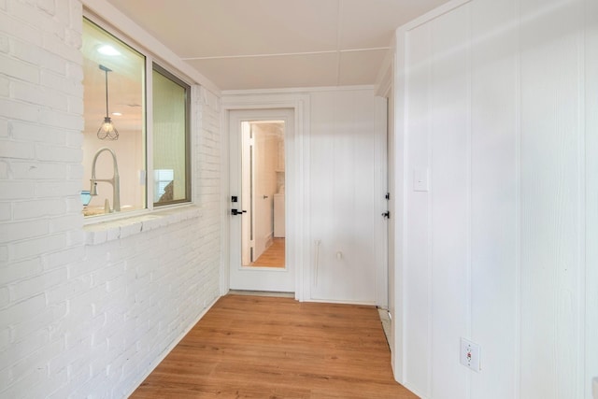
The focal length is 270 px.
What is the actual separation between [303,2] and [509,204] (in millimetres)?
1447

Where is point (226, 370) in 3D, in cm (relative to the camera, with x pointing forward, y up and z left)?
(180, -112, 48)

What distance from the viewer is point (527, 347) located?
1191 mm

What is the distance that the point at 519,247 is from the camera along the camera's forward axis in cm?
122

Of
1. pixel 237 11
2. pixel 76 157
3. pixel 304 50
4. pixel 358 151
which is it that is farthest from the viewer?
pixel 358 151

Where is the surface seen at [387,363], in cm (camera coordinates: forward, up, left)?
(188, -112, -61)

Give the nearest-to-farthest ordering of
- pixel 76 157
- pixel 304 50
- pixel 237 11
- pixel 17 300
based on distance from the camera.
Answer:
pixel 17 300 → pixel 76 157 → pixel 237 11 → pixel 304 50

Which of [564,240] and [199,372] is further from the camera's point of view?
[199,372]

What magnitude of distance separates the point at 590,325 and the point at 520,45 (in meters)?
1.17

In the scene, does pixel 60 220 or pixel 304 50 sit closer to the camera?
pixel 60 220

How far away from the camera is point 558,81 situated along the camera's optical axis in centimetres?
110

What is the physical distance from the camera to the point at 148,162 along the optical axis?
6.30 ft

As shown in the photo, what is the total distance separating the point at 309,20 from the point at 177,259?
1.88m

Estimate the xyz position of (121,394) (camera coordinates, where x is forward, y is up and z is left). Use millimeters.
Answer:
(1532, -1090, 994)

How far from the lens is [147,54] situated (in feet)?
6.16

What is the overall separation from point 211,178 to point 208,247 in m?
0.66

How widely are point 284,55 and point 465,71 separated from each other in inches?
50.0

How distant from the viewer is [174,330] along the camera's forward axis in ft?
6.81

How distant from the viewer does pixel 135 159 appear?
6.04ft

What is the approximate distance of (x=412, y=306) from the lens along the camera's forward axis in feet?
5.41

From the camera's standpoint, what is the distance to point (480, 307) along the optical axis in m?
1.34

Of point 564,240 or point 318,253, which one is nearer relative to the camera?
point 564,240

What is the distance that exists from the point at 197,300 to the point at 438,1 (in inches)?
108
